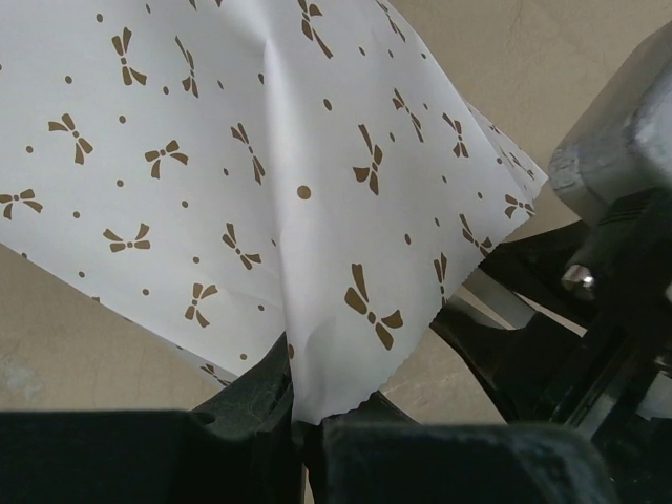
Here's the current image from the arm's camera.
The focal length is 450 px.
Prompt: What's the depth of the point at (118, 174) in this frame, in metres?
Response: About 0.183 metres from the camera.

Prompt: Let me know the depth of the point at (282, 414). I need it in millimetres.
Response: The point at (282, 414) sits about 76 millimetres away.

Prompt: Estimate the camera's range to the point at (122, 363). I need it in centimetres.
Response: Roughly 29.2 centimetres from the viewpoint.

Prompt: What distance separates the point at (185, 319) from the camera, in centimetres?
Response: Depth: 18.4 centimetres.

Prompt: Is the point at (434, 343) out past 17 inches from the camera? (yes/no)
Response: No.

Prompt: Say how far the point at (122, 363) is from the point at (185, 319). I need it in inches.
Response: I get 5.5 inches.

